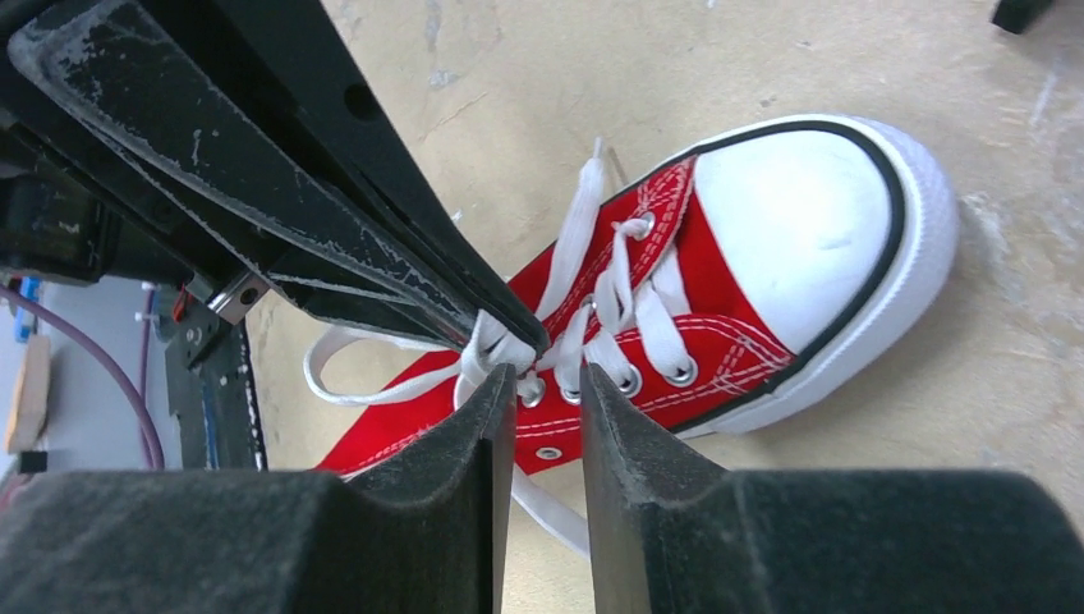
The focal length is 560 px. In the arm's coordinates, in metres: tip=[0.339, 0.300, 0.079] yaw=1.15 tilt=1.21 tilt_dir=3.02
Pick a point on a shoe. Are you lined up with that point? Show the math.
Shoe: pixel (731, 282)
Going straight down, the gripper lands at: (661, 388)
Offset right in the picture ≈ 0.043 m
Offset up in the picture ≈ 0.023 m
Picture right, in the arm's axes = (cos(yaw), sin(yaw)) = (cos(1.15), sin(1.15)) = (0.408, 0.913)
Picture up, in the arm's axes = (-sin(yaw), cos(yaw)) = (-0.913, 0.408)
Move = offset right · picture right + offset up · picture up = 0.043 · (0.408, 0.913) + 0.023 · (-0.913, 0.408) = (-0.003, 0.049) m
Goal = tip + move = (0.339, 0.300) + (-0.003, 0.049) = (0.336, 0.349) m
Length of the move = √((-0.003)² + 0.049²) = 0.049 m
Lined up (within 0.02 m)? 0.049 ≥ 0.02, so no
